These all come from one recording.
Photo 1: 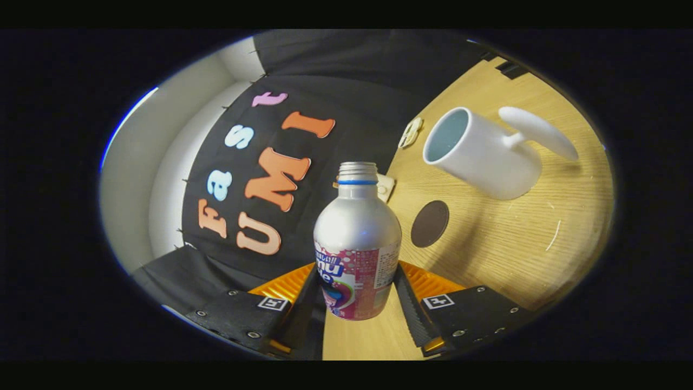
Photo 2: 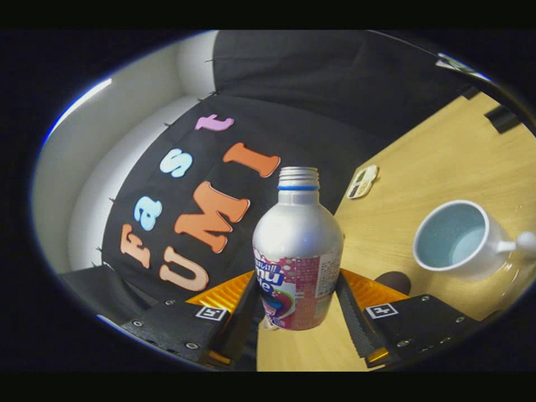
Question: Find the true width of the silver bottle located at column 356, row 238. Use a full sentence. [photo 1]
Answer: Side to side, the width of the silver bottle located at column 356, row 238 is about 5.7 cm.

